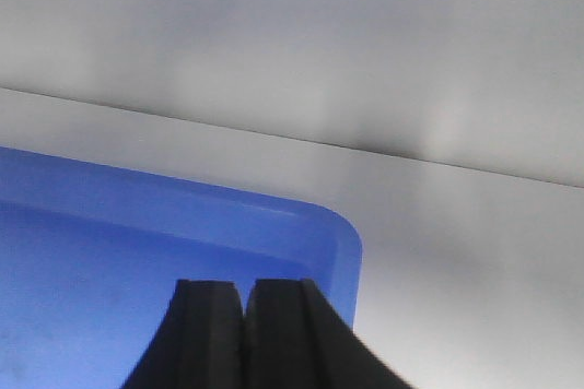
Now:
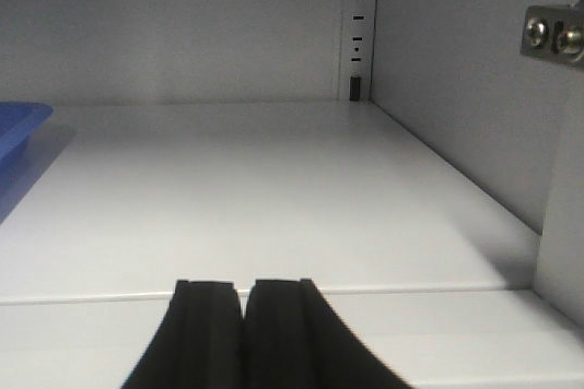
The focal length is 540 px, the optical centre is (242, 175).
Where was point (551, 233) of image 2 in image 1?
out of view
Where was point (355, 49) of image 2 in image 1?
out of view
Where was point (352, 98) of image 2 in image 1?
out of view
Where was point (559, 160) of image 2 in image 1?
out of view
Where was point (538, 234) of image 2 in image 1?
out of view
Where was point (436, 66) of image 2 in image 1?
out of view
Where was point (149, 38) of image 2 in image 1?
[460, 92]
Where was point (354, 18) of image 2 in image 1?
out of view
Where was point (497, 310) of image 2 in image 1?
out of view
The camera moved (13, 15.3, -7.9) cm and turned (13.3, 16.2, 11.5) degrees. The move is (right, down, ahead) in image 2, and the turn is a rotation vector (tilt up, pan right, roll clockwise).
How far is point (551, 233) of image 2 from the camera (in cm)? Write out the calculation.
Match in image 1: out of view, so can't triangulate
Depth by eye: about 21.2 cm
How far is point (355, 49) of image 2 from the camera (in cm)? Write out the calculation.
Match in image 1: out of view, so can't triangulate
Depth by eye: about 54.2 cm
